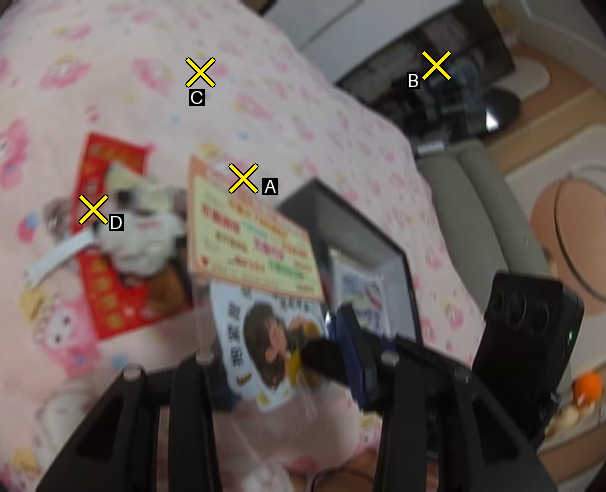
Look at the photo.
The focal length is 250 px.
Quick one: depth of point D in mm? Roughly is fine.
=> 179 mm
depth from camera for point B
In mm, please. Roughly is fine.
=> 1368 mm
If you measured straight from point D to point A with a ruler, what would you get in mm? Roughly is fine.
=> 242 mm
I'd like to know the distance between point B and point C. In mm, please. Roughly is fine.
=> 1934 mm
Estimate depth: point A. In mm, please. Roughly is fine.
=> 382 mm
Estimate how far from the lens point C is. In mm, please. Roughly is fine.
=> 390 mm
